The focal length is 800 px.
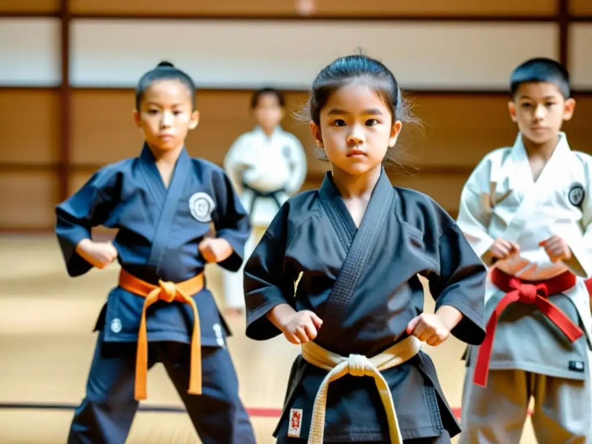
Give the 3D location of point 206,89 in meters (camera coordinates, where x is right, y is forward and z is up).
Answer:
(-1.14, 10.25, 1.69)

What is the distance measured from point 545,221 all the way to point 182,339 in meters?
1.28

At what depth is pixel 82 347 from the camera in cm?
467

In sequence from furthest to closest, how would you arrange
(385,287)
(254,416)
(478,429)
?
(254,416)
(478,429)
(385,287)

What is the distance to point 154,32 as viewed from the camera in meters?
10.2

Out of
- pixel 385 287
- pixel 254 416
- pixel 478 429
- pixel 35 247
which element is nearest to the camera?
pixel 385 287

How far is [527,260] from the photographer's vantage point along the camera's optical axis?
2.66 meters

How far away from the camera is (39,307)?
5.80 m

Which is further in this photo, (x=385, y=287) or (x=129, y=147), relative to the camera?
(x=129, y=147)

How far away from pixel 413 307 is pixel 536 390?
104 centimetres

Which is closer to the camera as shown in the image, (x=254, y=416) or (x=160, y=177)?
(x=160, y=177)

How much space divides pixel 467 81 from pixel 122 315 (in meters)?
8.09

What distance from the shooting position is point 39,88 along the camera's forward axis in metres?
10.4

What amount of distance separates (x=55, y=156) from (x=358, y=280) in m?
9.40

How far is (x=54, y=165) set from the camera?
34.6 feet

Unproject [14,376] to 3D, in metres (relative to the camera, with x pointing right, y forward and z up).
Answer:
(-1.41, 4.02, -0.78)

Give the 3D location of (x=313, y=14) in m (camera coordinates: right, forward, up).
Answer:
(0.22, 10.11, 2.62)

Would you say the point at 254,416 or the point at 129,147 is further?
the point at 129,147

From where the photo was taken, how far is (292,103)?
33.1ft

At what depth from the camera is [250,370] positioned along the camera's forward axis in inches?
166

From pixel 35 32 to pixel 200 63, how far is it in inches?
86.1

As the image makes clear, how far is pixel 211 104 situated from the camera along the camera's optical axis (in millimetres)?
10305

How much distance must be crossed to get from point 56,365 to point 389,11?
7.16 m
